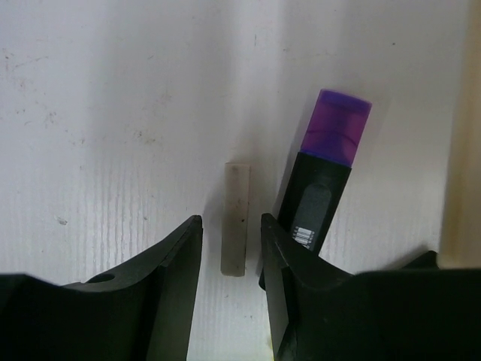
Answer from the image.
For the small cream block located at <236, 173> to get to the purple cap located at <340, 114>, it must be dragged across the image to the right.
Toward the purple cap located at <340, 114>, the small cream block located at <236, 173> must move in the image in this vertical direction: up.
